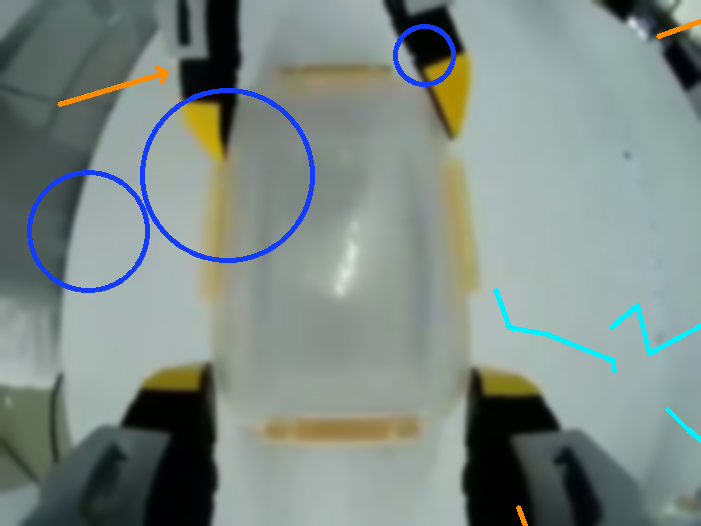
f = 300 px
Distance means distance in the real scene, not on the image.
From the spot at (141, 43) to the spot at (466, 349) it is 489 mm.
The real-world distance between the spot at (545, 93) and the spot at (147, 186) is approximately 393 mm.
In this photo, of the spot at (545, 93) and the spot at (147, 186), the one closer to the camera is the spot at (147, 186).
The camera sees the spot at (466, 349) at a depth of 183 mm.
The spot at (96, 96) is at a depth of 224 mm.
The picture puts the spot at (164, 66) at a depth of 222 mm.
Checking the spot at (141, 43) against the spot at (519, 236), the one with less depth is the spot at (519, 236).
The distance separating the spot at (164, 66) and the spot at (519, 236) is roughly 379 mm.
